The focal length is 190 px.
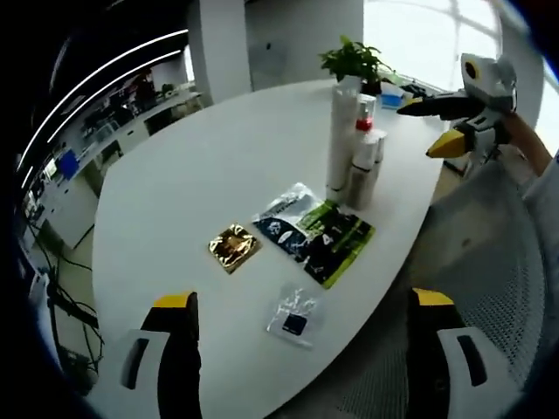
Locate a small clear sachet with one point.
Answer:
(293,316)

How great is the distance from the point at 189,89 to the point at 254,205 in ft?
14.736

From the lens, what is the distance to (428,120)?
2.228 feet

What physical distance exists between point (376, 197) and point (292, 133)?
315 millimetres

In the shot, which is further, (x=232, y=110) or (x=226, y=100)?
(x=226, y=100)

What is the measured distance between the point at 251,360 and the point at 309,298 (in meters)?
0.103

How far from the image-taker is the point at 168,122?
204.9cm

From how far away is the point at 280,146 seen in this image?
43.7 cm

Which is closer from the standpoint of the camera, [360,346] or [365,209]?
[360,346]

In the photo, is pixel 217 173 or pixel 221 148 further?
pixel 221 148

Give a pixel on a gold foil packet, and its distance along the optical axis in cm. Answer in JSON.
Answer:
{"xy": [233, 247], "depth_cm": 25.1}

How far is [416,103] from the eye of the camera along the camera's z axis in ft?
0.649

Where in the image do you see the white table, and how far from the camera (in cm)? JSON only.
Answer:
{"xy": [174, 192], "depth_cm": 34.6}

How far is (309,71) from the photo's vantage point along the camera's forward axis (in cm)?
210.3

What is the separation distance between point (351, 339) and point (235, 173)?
1.186 ft

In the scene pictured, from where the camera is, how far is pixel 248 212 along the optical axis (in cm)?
29.5

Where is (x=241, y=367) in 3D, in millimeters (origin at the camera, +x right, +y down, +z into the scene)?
(-62, 168, 145)

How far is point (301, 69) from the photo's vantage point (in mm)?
2136

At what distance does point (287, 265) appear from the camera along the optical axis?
232 millimetres

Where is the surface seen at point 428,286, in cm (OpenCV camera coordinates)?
(18.1, 9.9, 19.5)
